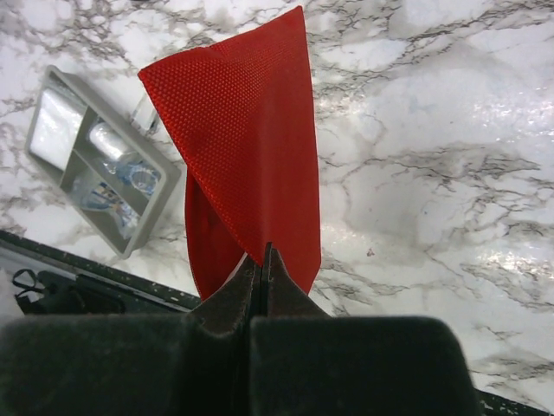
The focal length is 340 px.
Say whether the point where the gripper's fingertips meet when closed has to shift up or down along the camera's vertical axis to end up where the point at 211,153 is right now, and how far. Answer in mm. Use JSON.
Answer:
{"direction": "up", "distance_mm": 37}

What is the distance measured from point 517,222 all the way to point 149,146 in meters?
0.39

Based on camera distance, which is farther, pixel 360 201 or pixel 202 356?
pixel 360 201

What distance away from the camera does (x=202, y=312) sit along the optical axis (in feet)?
0.26

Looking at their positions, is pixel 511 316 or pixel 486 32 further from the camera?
pixel 511 316

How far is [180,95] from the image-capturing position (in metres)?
0.10

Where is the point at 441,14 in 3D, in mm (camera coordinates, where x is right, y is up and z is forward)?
(132, 159, 273)

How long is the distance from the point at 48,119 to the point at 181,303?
0.995 feet

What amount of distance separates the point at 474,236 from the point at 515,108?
10.7 cm

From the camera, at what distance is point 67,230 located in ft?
1.74

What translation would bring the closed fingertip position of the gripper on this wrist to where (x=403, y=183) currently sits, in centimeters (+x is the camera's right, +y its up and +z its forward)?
(12.0, 4.4, 16.0)

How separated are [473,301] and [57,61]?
0.59m

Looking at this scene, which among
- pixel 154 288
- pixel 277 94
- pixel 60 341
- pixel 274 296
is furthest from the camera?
pixel 154 288

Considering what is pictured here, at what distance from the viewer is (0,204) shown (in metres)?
0.60

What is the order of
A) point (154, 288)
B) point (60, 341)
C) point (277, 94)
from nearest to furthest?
1. point (60, 341)
2. point (277, 94)
3. point (154, 288)

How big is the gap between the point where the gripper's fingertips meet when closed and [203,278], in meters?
0.05

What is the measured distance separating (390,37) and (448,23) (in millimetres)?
45

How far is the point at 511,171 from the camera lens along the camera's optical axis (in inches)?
10.73

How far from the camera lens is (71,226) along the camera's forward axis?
525 mm

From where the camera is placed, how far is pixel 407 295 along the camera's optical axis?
1.067 ft

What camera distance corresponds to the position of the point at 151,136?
0.42 meters

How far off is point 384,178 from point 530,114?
0.393 feet

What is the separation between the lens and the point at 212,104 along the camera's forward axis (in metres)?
0.10

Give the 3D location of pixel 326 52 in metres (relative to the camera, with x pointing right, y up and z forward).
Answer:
(0.045, 0.147, 0.317)

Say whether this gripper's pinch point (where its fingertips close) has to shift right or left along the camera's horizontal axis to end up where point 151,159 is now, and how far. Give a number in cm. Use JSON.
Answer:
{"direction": "left", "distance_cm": 14.1}

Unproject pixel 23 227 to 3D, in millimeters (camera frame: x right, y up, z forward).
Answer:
(-443, -31, 582)

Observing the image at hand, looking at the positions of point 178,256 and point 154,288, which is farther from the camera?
point 154,288
